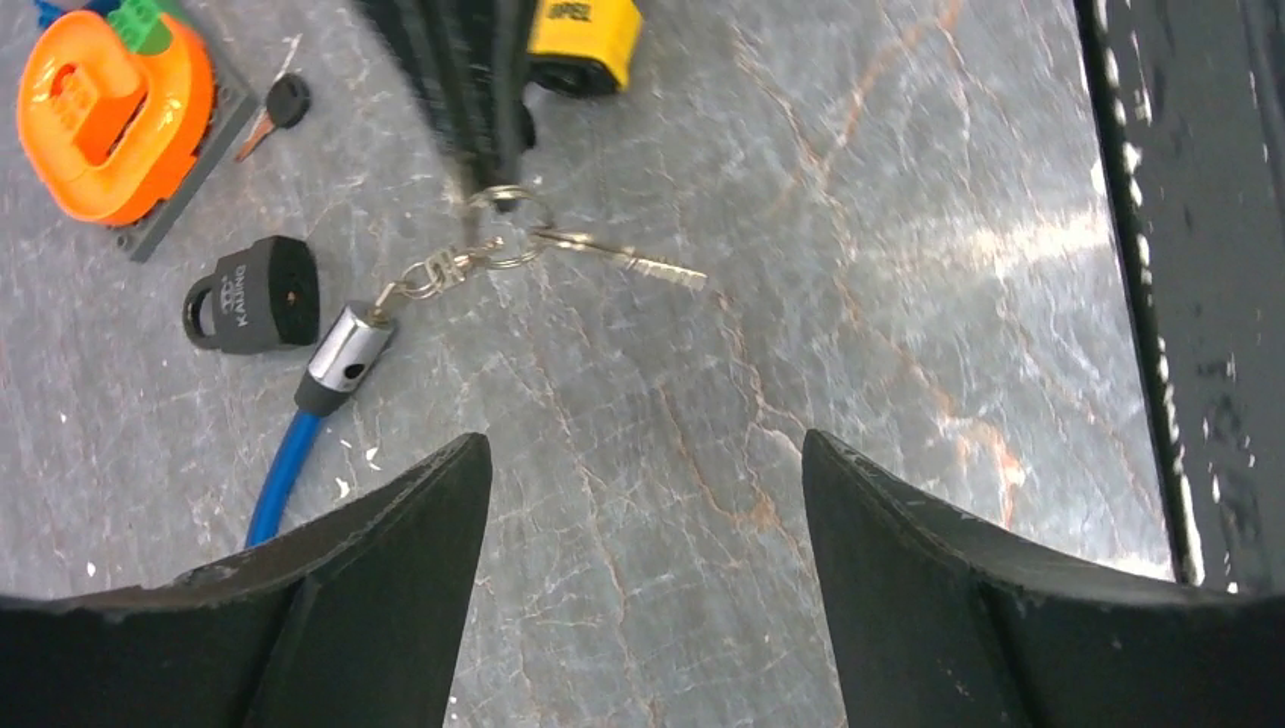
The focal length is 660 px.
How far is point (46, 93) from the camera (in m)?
0.395
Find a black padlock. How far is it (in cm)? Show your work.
Position in the image: (252, 307)
Edge pixels: (243, 251), (258, 352)
Span in the image = sqrt((258 - 243)^2 + (352 - 251)^2) = 102 px
Real span ≈ 5.3 cm
Depth = focal length * real span / span in the image = 660 * 5.3 / 102 = 34.3 cm
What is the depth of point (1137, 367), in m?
0.223
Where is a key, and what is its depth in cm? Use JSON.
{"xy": [626, 258], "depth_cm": 29.0}
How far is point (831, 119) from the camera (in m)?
0.264
